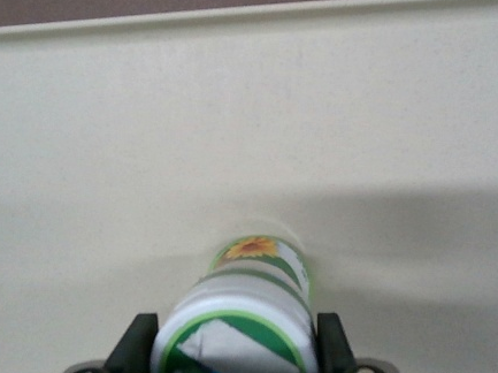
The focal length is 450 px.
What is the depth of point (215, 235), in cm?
22.0
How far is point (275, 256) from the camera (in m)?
0.19
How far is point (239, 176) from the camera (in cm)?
21.5
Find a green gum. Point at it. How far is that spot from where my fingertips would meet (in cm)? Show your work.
Where the fingertips would meet: at (238, 329), depth ~ 15.5 cm
Green gum: at (237, 360), depth ~ 13.3 cm
Forward = object depth - fingertip depth = 13.3 - 15.5 = -2.2 cm
Right of the fingertips ~ 0.1 cm
Down from the fingertips ~ 0.2 cm
Distance = sqrt(forward**2 + right**2 + down**2) = sqrt((-2.2)**2 + 0.1**2 + 0.2**2) = 2.2 cm
